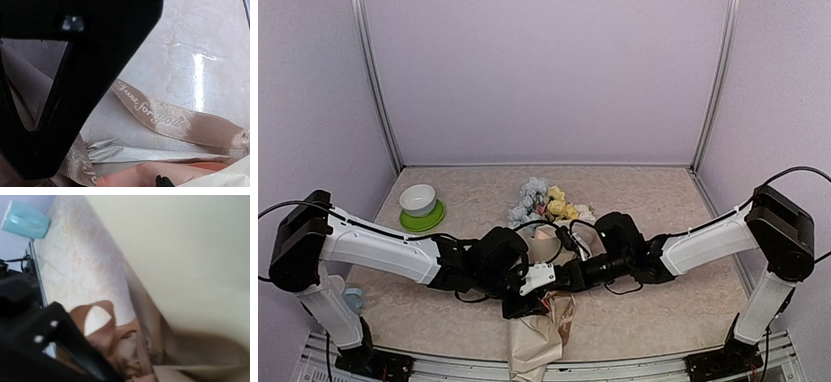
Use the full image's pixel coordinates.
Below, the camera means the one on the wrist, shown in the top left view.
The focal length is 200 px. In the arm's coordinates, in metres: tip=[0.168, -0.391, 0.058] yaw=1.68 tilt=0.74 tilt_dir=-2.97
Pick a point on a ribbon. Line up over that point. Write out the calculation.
Ribbon: at (181, 122)
Where the gripper would land: (124, 181)
Gap right in the picture ≈ 0.045 m
Gap up in the picture ≈ 0.038 m
Picture right, in the arm's axes = (cos(yaw), sin(yaw)) = (cos(1.68), sin(1.68)) = (-0.109, 0.994)
Picture up, in the arm's axes = (-sin(yaw), cos(yaw)) = (-0.994, -0.109)
Move = gap right × picture right + gap up × picture up = 0.045 × (-0.109, 0.994) + 0.038 × (-0.994, -0.109) = (-0.043, 0.041) m
New position = tip + move = (0.168, -0.391) + (-0.043, 0.041) = (0.125, -0.350) m
Distance to move = √((-0.043)² + 0.041²) = 0.059 m
Already lined up (within 0.02 m)? 0.059 ≥ 0.02, so no
